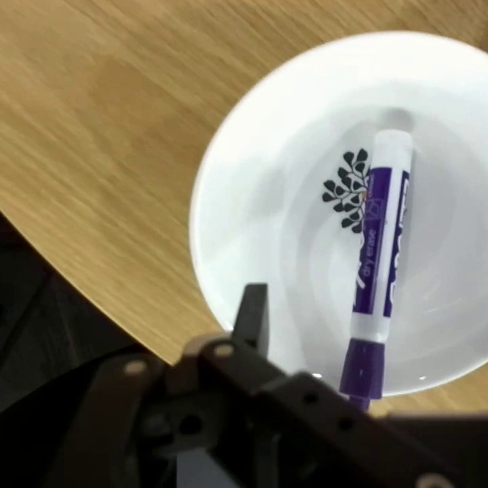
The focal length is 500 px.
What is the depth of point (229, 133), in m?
0.166
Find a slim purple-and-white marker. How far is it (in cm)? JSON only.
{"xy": [373, 251], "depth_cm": 19.5}
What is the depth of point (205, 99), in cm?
22.6
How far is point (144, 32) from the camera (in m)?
0.215
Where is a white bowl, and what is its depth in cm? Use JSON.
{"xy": [480, 224], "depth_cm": 22.6}
